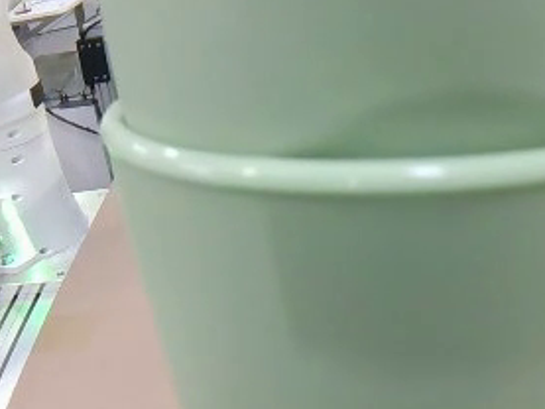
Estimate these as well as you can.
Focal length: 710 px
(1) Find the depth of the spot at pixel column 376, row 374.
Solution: about 62 mm
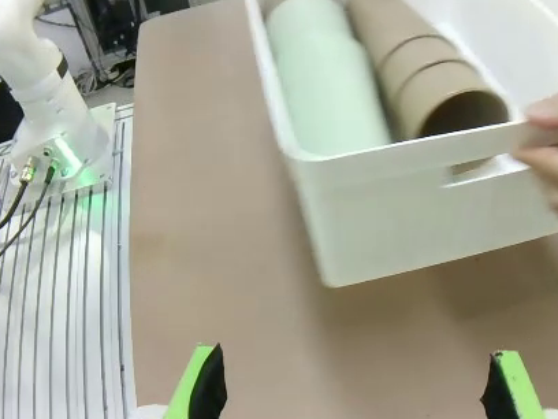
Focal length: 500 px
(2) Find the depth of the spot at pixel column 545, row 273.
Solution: about 487 mm
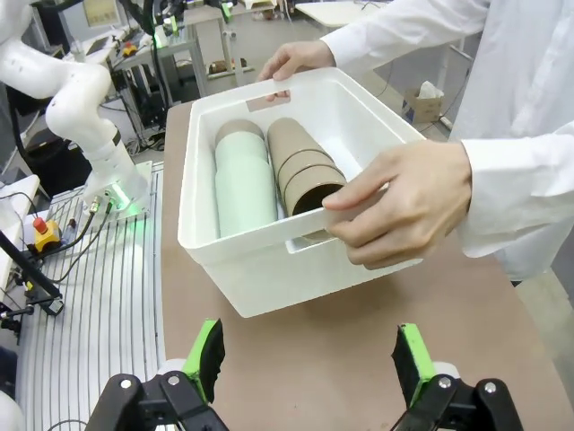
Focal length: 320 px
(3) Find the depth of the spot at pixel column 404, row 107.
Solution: about 2393 mm
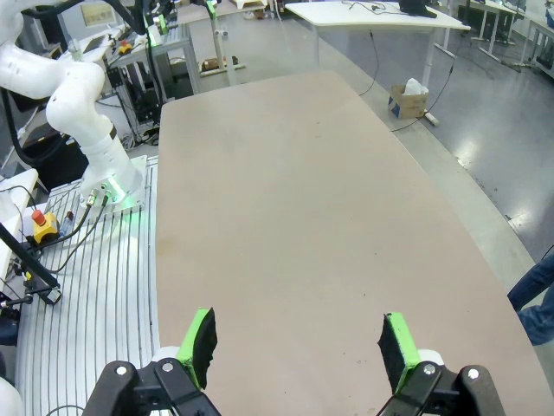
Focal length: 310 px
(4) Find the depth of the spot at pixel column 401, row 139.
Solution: about 2162 mm
